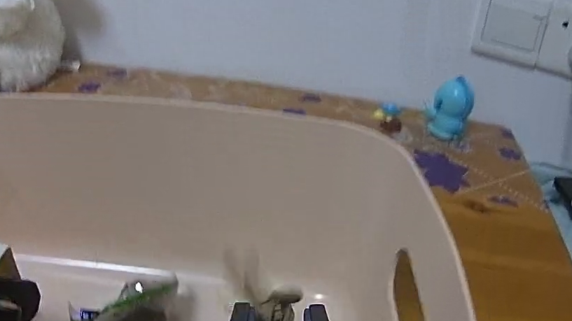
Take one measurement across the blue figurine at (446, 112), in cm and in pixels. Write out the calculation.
Real size ~ 7.5 cm
Edge pixels: (437, 138), (460, 75)
Apparent size = sqrt((460 - 437)**2 + (138 - 75)**2) = 67 px
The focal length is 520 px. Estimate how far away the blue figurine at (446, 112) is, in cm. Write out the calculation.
Distance = focal length * real size / apparent size = 520 * 7.5 / 67 = 58.2 cm
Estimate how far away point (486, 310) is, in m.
0.339
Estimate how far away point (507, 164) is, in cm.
53.4
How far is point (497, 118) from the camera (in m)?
0.628
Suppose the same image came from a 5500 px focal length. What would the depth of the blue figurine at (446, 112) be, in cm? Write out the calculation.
Distance = focal length * real size / apparent size = 5500 * 7.5 / 67 = 615.7 cm
